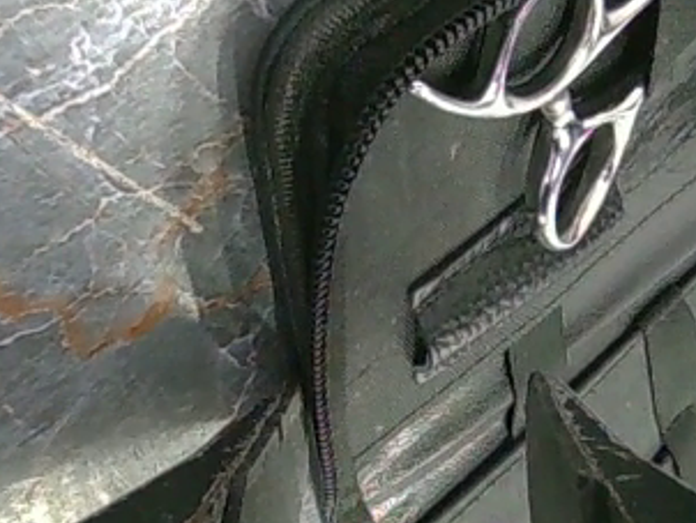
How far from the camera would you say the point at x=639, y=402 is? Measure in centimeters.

approximately 23 cm

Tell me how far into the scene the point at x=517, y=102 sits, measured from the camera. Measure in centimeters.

approximately 14 cm

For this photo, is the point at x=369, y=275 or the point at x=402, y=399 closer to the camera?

the point at x=369, y=275

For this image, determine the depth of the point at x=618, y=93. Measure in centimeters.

approximately 16 cm

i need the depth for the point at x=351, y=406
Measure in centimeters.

approximately 16 cm

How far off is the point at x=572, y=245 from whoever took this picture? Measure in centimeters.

approximately 17 cm

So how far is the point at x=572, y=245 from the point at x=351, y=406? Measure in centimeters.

approximately 6 cm

